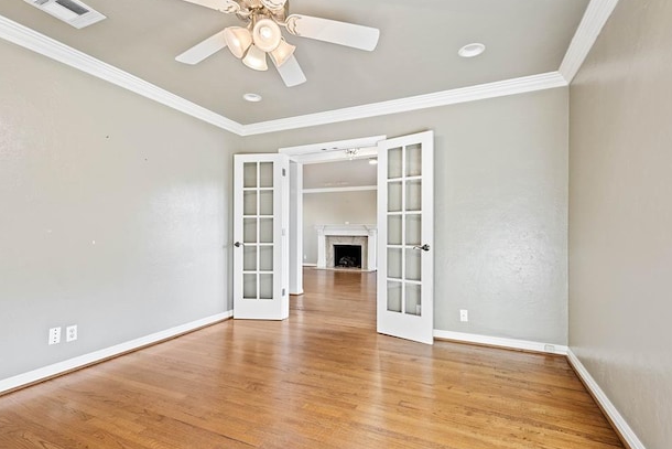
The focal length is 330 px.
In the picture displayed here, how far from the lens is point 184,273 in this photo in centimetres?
361

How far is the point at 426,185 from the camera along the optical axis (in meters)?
3.30

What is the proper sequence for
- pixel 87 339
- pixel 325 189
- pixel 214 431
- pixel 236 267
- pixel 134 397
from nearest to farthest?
pixel 214 431, pixel 134 397, pixel 87 339, pixel 236 267, pixel 325 189

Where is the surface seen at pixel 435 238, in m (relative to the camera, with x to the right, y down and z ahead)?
(1.04, 0.15, 3.42)

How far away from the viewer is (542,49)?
255cm

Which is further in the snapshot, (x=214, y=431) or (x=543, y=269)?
(x=543, y=269)

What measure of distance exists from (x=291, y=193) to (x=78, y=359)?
12.1 feet

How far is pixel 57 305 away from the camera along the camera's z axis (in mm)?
2504

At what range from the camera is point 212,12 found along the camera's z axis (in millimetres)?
2110

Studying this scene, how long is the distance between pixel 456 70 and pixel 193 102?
2.71 metres

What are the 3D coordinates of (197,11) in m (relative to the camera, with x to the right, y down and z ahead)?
(-0.88, -1.36, 2.10)

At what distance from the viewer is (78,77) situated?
2668mm

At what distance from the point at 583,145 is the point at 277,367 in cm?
299

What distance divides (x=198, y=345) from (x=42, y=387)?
116 centimetres

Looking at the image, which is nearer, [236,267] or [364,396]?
[364,396]

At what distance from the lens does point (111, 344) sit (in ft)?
9.43

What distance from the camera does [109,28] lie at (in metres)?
2.29

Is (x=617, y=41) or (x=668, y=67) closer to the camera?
(x=668, y=67)

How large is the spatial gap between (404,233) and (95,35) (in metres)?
3.09

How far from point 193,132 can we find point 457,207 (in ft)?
9.96

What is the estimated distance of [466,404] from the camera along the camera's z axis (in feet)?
6.98

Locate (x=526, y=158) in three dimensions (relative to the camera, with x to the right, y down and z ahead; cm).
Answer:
(177, -62, 307)

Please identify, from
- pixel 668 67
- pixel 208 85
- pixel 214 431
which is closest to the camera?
pixel 668 67
